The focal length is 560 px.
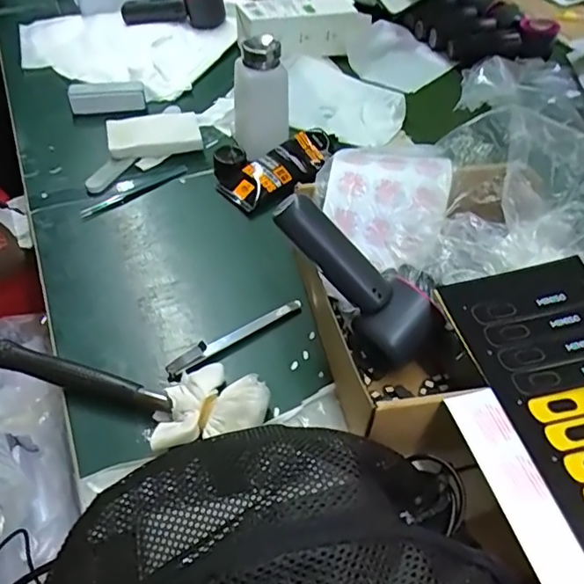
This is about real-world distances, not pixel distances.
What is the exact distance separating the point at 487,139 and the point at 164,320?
316mm

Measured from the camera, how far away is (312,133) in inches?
24.70

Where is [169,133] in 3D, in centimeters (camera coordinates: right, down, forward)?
(-13.8, -17.9, 62.7)

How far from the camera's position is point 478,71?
71.5cm

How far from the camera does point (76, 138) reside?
64.0 cm

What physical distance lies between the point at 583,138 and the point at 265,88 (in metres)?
0.32

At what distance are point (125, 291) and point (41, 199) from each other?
161 mm

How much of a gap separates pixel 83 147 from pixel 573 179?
1.636 feet

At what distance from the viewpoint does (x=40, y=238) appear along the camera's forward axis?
55.2 cm

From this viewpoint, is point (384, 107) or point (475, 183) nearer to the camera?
point (475, 183)

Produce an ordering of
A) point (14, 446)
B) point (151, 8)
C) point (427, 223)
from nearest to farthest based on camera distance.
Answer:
point (427, 223), point (14, 446), point (151, 8)

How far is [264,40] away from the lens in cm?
57.3

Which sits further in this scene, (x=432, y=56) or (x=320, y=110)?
(x=432, y=56)

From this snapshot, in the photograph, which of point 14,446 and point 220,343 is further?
point 14,446

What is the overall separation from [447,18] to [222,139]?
486 mm

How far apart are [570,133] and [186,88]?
0.49 meters

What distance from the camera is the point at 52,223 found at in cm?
55.7

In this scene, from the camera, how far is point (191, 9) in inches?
34.56

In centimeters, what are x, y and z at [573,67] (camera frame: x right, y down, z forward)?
(42.6, -33.9, 84.2)

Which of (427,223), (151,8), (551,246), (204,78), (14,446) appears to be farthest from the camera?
(151,8)

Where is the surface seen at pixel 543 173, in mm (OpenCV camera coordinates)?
(208, -98, 461)

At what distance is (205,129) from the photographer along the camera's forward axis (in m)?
0.68

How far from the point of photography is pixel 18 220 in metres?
0.58
